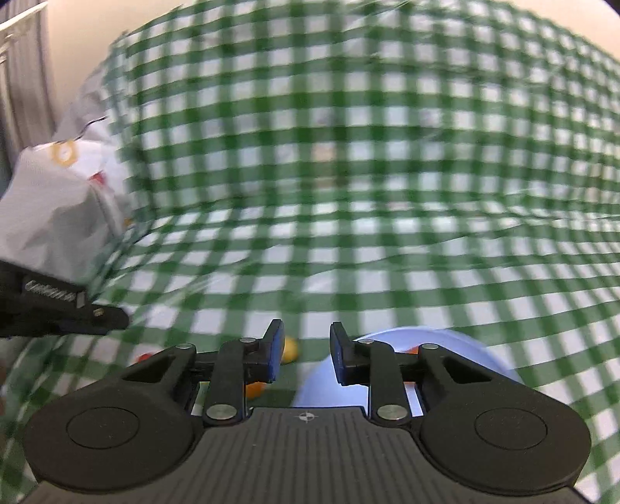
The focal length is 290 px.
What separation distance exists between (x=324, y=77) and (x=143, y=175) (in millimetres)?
366

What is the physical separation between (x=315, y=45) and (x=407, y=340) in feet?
1.434

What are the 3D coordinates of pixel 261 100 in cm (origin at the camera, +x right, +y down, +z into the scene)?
(-7.3, -25.3, 40.6)

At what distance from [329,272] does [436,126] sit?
307 mm

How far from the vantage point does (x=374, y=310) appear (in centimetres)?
30.3

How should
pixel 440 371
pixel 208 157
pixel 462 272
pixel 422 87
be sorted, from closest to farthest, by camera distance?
pixel 440 371, pixel 462 272, pixel 422 87, pixel 208 157

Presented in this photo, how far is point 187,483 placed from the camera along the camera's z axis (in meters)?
0.035

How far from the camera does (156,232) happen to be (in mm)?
468

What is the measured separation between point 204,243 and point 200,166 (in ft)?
0.476

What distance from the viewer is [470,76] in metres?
0.360

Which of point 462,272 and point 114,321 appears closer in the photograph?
point 114,321

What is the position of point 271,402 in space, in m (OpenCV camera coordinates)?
(-0.032, 0.126, 0.235)

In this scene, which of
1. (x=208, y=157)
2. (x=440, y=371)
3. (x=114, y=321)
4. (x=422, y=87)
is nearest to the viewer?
(x=440, y=371)

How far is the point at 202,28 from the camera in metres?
0.363

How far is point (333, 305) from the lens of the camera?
1.028ft

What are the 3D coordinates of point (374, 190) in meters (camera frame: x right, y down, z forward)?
(0.115, -0.117, 0.476)

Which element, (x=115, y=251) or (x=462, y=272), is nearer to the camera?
(x=462, y=272)

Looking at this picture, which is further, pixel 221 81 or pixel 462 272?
pixel 221 81

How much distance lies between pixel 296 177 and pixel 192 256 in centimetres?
21.1

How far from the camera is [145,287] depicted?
348mm

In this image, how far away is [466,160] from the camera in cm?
42.8

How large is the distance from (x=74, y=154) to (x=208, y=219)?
32.1 cm

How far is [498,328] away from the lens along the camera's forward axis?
0.259m
